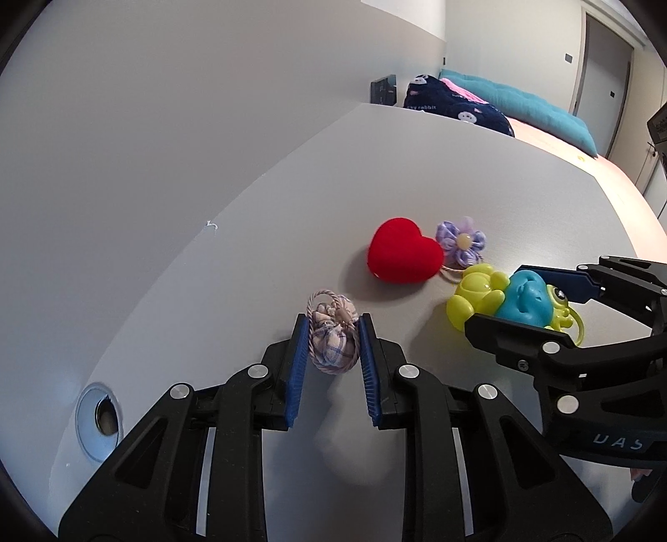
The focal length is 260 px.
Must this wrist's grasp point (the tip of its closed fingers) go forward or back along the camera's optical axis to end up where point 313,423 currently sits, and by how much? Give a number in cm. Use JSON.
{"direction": "back", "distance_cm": 2.4}

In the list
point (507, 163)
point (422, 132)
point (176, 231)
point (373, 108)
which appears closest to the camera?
point (176, 231)

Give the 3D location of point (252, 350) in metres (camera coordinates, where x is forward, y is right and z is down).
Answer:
(0.132, -0.046, 0.047)

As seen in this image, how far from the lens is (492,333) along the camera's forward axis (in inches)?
3.62

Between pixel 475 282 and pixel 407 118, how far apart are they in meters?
0.351

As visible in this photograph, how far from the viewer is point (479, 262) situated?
0.162 metres

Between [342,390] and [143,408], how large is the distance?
0.397 ft

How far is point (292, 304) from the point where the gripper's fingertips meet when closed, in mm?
34

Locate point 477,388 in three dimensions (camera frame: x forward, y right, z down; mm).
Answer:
(65, 45, 38)

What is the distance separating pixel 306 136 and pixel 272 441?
0.317m

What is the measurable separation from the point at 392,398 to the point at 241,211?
0.193 metres

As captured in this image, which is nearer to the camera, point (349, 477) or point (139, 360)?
point (349, 477)

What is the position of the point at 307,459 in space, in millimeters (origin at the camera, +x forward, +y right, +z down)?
(95, -13, 91)

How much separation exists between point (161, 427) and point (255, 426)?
0.030 m

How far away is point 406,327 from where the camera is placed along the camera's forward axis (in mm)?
138

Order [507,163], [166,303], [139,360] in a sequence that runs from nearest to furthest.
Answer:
1. [139,360]
2. [166,303]
3. [507,163]

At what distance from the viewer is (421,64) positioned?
2.667ft

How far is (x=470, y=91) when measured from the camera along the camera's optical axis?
133.0 cm

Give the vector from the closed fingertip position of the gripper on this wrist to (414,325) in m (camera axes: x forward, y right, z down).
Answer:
(0.008, 0.046, -0.001)

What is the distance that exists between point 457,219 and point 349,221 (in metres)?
0.092

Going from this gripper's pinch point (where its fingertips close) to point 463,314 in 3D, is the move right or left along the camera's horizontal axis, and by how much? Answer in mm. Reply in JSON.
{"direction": "right", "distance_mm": 64}

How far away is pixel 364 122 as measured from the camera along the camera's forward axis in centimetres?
34.2

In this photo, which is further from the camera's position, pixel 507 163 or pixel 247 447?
pixel 507 163

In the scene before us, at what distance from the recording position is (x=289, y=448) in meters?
0.098

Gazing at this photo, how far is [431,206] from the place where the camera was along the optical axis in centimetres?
20.7

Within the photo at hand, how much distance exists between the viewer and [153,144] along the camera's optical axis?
12.8 cm
